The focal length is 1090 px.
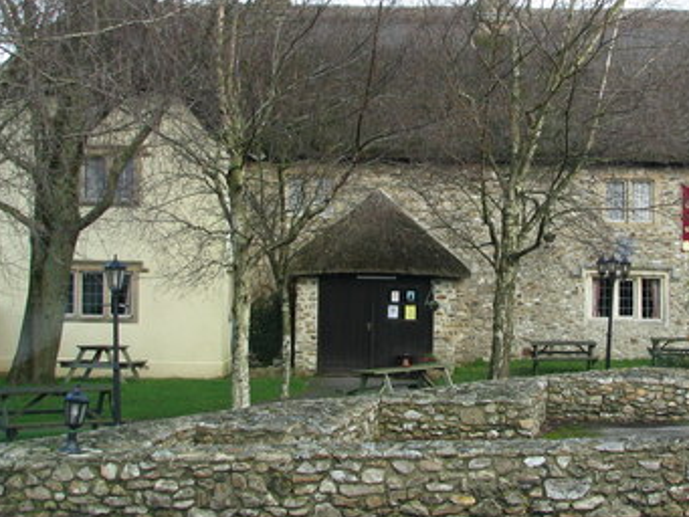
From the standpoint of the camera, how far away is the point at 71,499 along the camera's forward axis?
9.88 m

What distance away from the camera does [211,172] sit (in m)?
16.0

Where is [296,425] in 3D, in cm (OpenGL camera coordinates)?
(-50, -175, -1169)

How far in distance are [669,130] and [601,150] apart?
242 centimetres

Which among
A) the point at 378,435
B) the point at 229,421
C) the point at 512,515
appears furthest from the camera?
the point at 378,435

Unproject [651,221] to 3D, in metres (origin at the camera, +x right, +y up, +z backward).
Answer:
(7.67, 0.92, -26.82)

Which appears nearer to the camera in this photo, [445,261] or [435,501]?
[435,501]

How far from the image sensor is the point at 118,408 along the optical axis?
52.4 feet

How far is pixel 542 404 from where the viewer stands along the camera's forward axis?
53.0ft

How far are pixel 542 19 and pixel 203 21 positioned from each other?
627cm

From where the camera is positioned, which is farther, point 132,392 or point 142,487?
point 132,392

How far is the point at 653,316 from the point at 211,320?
10.8m

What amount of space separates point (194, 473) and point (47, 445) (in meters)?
1.59

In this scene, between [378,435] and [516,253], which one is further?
[516,253]

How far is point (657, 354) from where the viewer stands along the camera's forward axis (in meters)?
22.9

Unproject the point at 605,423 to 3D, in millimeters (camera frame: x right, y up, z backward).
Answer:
(4067, -2574, -16936)

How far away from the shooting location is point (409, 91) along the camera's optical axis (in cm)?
1974

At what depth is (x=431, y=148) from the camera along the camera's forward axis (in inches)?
884

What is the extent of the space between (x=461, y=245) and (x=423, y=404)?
1268 centimetres

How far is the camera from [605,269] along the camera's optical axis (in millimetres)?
22095

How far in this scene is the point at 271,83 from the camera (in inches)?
619

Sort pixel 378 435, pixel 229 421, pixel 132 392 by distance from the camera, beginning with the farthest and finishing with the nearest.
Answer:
pixel 132 392
pixel 378 435
pixel 229 421

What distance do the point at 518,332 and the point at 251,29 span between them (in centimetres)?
1355
